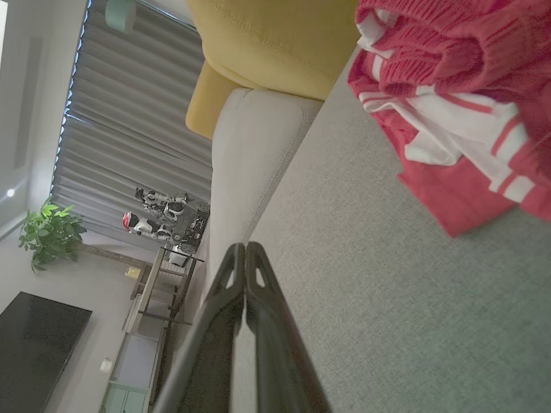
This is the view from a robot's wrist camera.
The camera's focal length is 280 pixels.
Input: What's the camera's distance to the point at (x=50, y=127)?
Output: 3.249 metres
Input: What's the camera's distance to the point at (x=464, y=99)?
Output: 0.170 metres
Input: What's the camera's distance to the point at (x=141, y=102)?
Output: 3.431 metres
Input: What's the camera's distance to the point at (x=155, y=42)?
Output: 3.236 metres
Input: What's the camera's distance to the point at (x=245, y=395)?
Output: 0.284 metres
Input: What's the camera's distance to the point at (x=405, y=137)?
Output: 0.220 metres
